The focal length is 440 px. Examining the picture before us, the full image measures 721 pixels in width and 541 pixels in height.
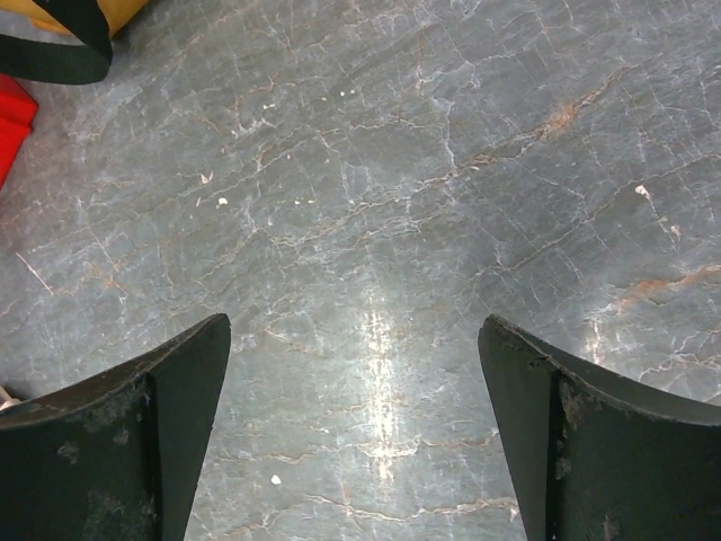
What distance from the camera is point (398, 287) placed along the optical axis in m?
0.275

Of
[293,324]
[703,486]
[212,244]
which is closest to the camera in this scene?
[703,486]

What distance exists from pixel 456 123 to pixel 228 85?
0.177 m

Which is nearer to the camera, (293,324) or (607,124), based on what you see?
(607,124)

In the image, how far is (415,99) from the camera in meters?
0.271

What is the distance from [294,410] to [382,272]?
11.5 cm

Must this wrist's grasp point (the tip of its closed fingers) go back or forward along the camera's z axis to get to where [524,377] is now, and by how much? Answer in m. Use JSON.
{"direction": "back", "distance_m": 0.039}

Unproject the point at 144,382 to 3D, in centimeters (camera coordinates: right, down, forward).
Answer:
(-4.4, 2.3, 9.1)

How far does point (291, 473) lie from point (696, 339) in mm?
254

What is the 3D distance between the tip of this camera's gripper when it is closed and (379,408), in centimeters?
14.7

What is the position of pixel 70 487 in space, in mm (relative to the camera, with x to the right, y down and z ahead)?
(-44, 33, 67)

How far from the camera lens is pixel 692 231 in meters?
0.215

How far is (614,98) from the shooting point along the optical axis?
0.752ft

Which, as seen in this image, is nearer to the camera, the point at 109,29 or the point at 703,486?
the point at 703,486

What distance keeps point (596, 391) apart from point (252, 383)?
270 mm

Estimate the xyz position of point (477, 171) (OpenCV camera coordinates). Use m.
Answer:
(0.069, -0.058, 0.256)

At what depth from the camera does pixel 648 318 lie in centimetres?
22.3

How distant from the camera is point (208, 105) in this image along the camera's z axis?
335 mm

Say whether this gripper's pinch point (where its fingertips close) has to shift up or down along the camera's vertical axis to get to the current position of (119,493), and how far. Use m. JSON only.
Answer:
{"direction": "down", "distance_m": 0.023}

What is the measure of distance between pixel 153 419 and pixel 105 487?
19 millimetres

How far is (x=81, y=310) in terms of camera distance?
1.278 ft

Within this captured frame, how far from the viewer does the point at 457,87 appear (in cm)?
26.1

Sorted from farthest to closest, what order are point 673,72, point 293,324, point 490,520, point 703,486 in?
point 293,324 → point 490,520 → point 673,72 → point 703,486

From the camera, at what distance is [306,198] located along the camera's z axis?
30.0 centimetres

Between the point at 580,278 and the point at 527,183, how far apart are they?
60mm

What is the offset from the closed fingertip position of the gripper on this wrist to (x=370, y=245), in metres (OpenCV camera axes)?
(0.009, -0.035, 0.133)
